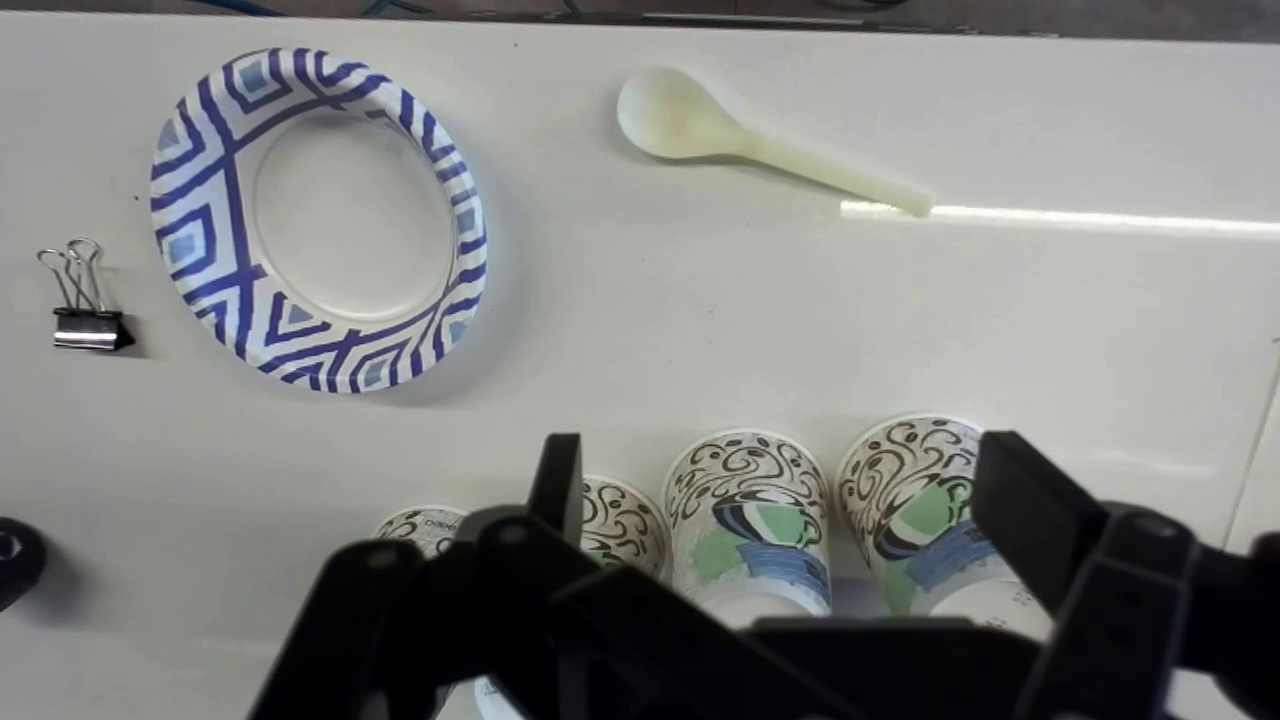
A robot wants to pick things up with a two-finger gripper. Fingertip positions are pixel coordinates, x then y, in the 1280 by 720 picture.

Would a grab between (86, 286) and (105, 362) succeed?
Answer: Yes

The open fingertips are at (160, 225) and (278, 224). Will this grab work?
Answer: Yes

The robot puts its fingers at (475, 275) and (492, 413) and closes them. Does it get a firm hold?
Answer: No

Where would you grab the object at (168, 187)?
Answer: [[378, 301], [417, 385]]

